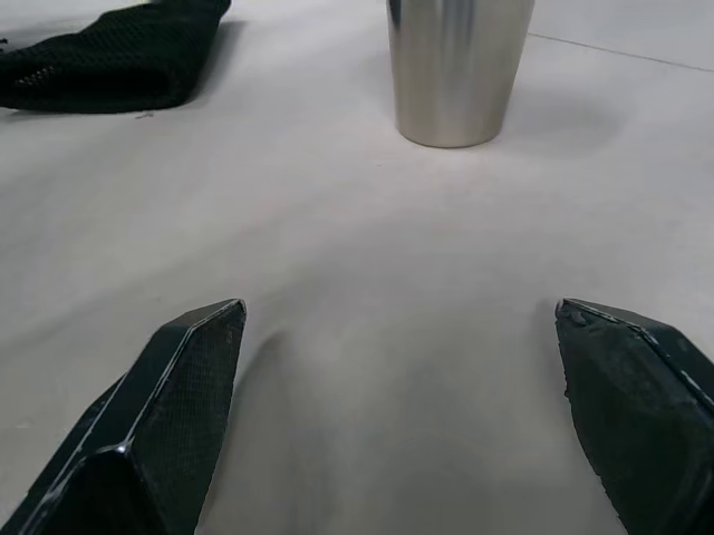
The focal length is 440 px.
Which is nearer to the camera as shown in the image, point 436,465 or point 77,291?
point 436,465

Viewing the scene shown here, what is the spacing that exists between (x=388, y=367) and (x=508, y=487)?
0.036 m

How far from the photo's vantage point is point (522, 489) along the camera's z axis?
0.280ft

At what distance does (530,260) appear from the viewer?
128 millimetres

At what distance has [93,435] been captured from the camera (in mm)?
58

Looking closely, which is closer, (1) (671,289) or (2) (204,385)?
(2) (204,385)

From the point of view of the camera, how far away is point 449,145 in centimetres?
17.7

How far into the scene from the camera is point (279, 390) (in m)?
0.104

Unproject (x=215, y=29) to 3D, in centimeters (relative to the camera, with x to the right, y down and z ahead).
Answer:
(-8.4, -14.8, 27.2)

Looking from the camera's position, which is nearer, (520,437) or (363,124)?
(520,437)

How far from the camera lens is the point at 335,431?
0.316 ft

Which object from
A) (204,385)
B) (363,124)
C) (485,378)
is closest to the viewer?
(204,385)

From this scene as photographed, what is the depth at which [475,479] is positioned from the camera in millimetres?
88

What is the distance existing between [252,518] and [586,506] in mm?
64

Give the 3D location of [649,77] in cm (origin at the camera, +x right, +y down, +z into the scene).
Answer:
(14.2, -9.0, 20.6)

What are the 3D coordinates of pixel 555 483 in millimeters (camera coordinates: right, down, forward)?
(40, 43, 86)

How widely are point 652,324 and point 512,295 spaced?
0.047 meters

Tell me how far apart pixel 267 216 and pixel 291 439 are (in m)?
0.080

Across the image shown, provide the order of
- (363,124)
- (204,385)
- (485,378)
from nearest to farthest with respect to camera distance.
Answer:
(204,385) → (485,378) → (363,124)

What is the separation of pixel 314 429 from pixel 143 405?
0.148ft

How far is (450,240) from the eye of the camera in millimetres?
137

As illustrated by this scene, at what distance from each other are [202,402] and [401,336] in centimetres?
5.5

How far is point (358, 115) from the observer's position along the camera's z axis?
0.202m
